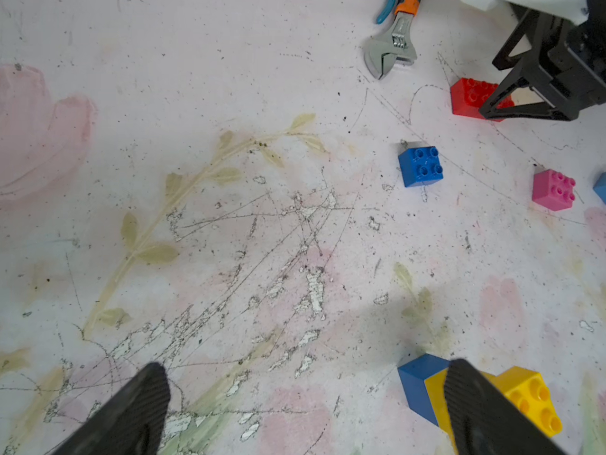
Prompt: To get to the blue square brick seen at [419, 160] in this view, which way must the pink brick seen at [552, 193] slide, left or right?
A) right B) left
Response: B

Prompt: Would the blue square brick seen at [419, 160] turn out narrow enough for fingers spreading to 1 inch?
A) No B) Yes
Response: A

